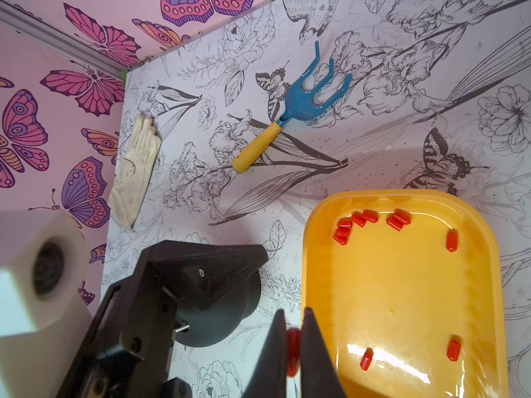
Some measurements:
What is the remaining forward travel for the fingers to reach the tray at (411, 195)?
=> 119 millimeters
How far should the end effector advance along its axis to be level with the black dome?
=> 118 millimeters
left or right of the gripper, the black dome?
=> left
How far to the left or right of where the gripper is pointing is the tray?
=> 106 millimeters right
